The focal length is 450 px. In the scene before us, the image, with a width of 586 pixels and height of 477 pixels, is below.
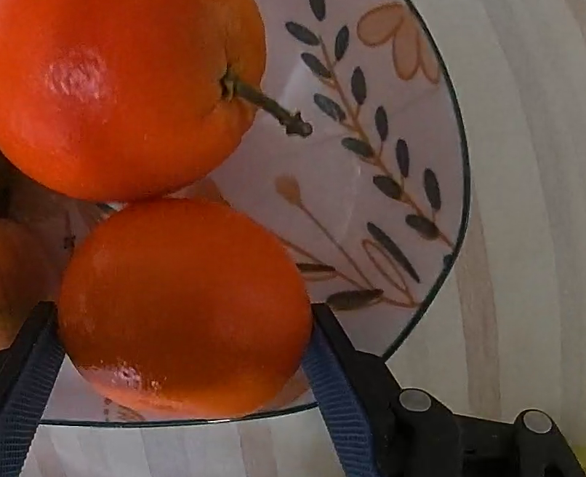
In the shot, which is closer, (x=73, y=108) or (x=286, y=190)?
(x=73, y=108)

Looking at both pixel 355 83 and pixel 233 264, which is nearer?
pixel 233 264

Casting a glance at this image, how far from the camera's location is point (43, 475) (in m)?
0.163

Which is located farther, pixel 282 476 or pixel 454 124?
pixel 282 476

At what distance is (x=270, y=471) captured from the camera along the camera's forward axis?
0.509 feet

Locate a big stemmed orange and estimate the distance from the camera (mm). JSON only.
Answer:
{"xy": [111, 57], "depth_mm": 72}

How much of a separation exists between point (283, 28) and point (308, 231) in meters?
0.067

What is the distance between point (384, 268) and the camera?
0.132 meters

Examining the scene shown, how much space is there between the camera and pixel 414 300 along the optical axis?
0.123 metres

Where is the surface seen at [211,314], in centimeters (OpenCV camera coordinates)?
(-1.5, 1.5, 8.6)

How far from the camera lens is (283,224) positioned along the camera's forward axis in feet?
0.470

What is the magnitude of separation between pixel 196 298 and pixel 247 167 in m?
0.067

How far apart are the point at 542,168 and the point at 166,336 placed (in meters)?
0.138

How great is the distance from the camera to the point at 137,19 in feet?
0.235

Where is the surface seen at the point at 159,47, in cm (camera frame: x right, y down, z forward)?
(-2.4, -3.5, 7.5)

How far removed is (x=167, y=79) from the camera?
7.8 cm

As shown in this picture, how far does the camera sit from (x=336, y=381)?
0.293 feet

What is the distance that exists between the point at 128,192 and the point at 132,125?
0.063 ft
